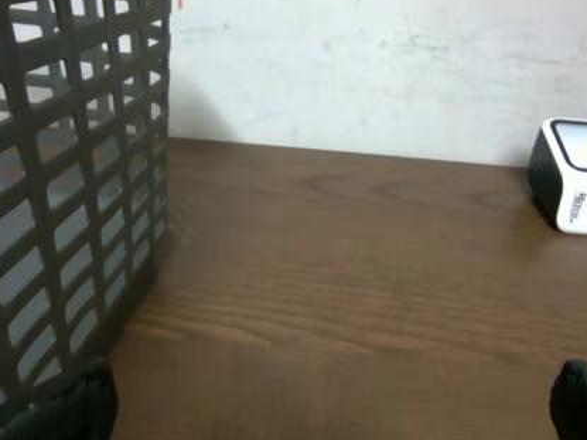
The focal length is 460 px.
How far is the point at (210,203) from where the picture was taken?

The camera is 0.487 metres from the point at (210,203).

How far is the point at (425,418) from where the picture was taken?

Maybe 0.277 metres.

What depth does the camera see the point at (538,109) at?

The depth is 0.551 metres.

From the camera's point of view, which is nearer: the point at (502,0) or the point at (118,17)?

It looks like the point at (118,17) is nearer.

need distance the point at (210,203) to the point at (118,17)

Estimated: 0.262 metres.

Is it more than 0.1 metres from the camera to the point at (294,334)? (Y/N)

Y.

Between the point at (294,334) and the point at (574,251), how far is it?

Close to 0.299 metres.

